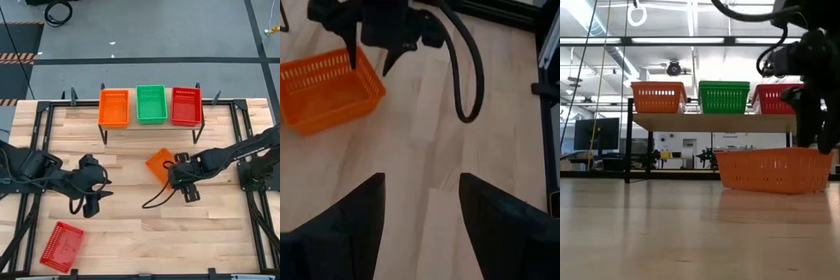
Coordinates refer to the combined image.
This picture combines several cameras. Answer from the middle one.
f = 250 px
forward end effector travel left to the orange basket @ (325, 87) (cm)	35.3
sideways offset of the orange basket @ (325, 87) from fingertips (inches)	5.8 left
